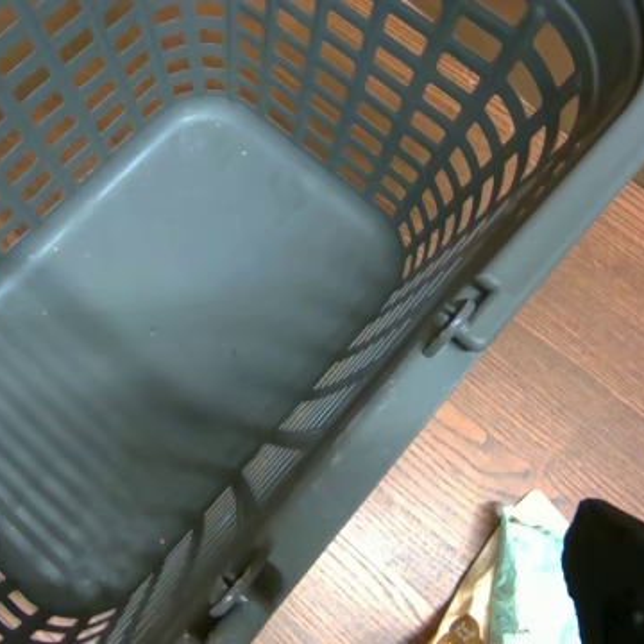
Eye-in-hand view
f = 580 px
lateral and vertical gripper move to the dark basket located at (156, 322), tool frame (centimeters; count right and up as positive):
(-8, -12)
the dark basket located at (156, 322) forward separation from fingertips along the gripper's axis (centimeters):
32
